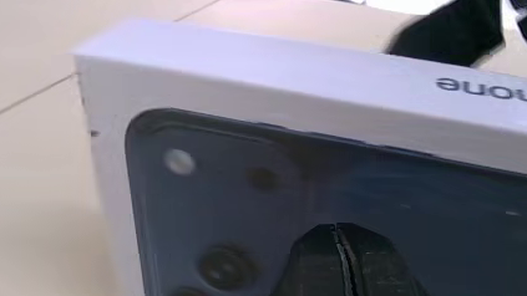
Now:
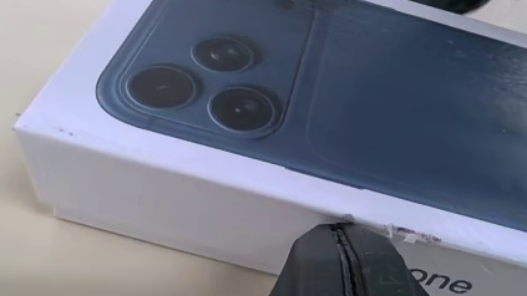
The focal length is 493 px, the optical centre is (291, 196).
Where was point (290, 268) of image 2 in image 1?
on the gripper
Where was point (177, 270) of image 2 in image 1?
out of view
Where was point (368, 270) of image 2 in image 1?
on the gripper
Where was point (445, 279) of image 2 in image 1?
out of view
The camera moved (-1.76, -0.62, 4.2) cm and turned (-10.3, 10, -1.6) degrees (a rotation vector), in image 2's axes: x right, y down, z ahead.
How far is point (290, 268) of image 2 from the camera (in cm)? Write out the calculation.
In image 1: it moves with the camera, so can't triangulate
Estimated depth ≈ 7.8 cm
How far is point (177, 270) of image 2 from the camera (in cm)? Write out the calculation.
In image 1: out of view, so can't triangulate
Estimated depth ≈ 12.1 cm
